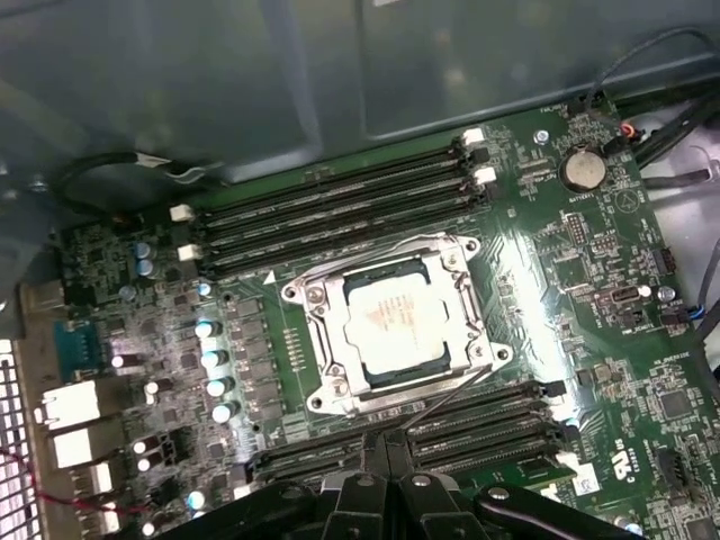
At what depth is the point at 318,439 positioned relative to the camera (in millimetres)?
216

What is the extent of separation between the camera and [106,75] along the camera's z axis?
138mm

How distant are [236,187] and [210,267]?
0.046m

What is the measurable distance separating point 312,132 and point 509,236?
0.111 metres

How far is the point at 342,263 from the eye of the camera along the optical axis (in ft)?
0.742

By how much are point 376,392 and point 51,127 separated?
0.170 m

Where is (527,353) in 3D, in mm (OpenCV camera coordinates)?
(84, 39, 221)

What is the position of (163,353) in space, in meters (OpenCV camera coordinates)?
(-0.099, 0.040, 0.226)

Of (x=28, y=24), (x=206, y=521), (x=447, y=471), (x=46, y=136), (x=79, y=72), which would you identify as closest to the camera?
(x=206, y=521)

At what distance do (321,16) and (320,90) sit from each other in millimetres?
41

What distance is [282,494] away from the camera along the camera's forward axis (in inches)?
4.05

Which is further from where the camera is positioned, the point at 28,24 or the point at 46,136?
the point at 46,136

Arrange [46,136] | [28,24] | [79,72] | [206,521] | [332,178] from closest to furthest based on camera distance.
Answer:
[206,521], [28,24], [79,72], [46,136], [332,178]

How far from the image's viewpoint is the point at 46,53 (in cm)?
12.4

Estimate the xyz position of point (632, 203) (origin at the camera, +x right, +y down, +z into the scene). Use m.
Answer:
(0.142, -0.038, 0.229)

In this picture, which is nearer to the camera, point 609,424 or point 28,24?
point 28,24

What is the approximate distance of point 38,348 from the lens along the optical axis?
0.668ft

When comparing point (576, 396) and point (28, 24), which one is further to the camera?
point (576, 396)

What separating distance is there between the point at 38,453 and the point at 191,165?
0.469 feet

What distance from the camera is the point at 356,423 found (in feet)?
0.714

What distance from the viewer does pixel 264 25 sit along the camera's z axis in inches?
5.25

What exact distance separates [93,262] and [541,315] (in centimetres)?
23.3

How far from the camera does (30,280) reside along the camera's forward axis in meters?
0.208
